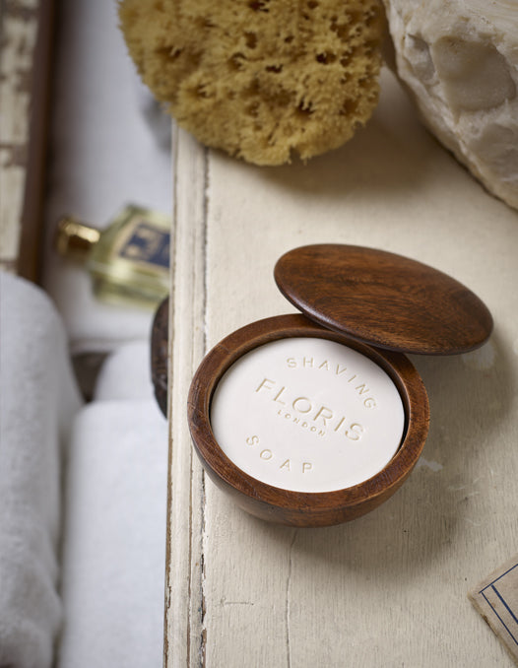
For the bottle label seen at x=147, y=245 versus the surface at x=485, y=525, closer to the camera is the surface at x=485, y=525.
The straight-line distance between the round wooden lid seen at x=383, y=300 and the white soap puck seen at x=307, y=416 is 5.7 centimeters.
Out of the round wooden lid seen at x=383, y=300 and the glass perfume bottle seen at x=122, y=254, closest to the camera is the round wooden lid.
Comparing the dark wooden object seen at x=297, y=500 and the gold bottle cap seen at x=75, y=238, the smaller distance from the camera belongs to the dark wooden object.
The distance from the camera to the white soap puck seen at x=307, y=416 is 34.2 centimeters.
Between the gold bottle cap seen at x=75, y=238 and the glass perfume bottle seen at x=122, y=254, the distance is 3.5 centimeters.
